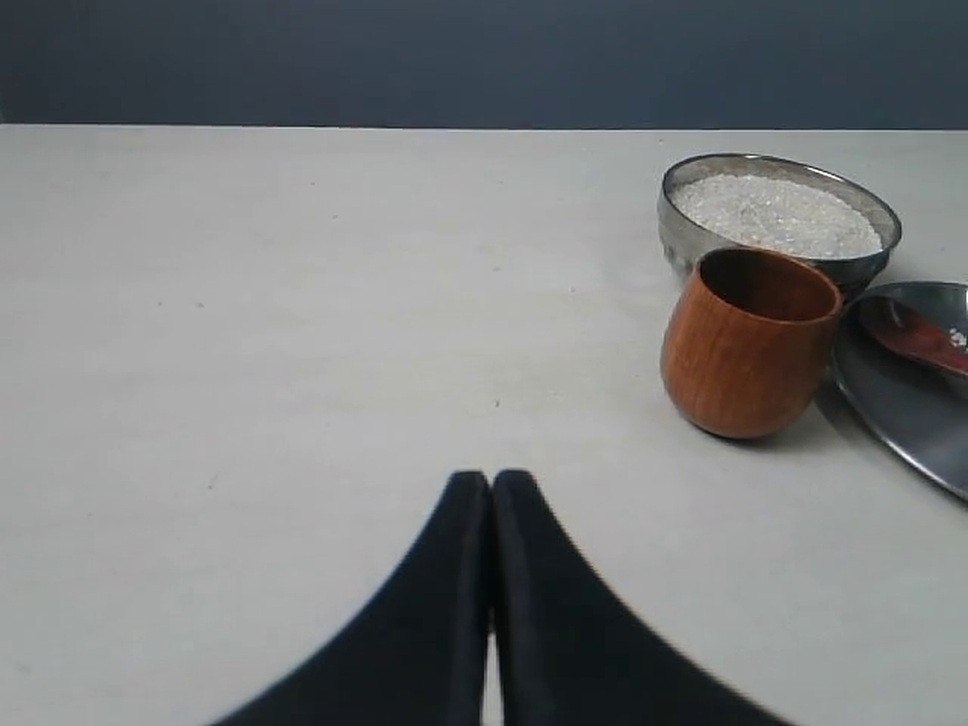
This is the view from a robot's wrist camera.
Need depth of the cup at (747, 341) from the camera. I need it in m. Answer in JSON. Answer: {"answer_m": 0.326}
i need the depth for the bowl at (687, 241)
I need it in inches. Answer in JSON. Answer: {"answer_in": 16.7}
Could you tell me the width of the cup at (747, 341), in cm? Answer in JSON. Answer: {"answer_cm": 7.1}
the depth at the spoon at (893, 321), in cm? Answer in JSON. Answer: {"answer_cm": 43.7}
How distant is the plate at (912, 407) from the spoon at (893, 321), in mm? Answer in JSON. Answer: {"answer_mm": 71}
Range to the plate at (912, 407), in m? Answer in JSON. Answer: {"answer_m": 0.385}
